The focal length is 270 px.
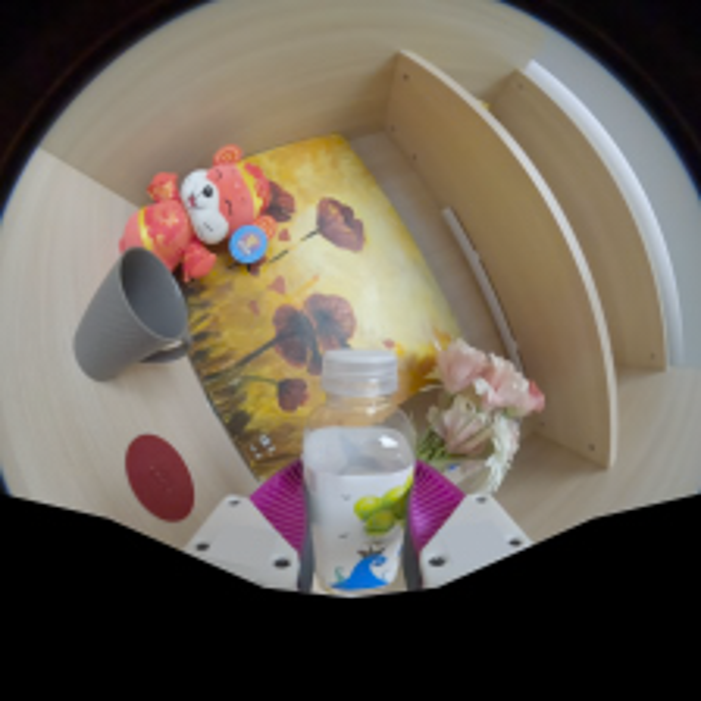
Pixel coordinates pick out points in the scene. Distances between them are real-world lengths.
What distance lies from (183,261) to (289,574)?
0.366m

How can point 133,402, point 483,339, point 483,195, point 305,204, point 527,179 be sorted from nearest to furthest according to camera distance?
point 133,402
point 527,179
point 483,195
point 305,204
point 483,339

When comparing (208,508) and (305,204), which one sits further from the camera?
(305,204)

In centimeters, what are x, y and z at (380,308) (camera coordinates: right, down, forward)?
(4.3, -6.2, 40.7)

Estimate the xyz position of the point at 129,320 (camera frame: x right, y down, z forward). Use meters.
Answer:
(-0.143, -0.019, 0.132)

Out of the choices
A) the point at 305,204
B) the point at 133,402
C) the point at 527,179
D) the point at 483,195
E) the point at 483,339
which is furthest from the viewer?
the point at 483,339

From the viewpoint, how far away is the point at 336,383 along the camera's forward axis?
0.382 ft

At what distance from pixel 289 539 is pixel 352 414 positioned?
59 mm

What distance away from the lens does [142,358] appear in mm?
168

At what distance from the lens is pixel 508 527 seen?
6.8 centimetres

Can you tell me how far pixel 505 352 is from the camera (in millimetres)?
481

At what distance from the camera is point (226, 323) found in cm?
35.6

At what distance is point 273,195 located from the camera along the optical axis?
381 millimetres

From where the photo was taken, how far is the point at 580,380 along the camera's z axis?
0.294m

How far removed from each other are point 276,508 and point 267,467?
0.299 metres

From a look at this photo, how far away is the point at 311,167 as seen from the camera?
1.309ft

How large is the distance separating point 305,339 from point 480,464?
0.983 feet

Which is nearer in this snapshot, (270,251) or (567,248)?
(567,248)

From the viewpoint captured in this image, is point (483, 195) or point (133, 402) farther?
point (483, 195)

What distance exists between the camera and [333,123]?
381mm

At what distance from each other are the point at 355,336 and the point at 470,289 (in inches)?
9.88

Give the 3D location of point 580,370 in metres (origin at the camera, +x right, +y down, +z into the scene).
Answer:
(0.333, 0.031, 0.289)

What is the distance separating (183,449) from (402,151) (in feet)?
2.090
